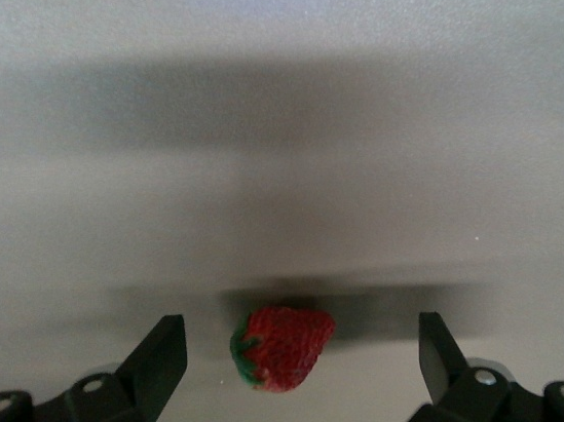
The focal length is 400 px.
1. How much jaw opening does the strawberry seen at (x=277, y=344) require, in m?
0.031 m
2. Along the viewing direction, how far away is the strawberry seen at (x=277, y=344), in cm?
14.8 cm
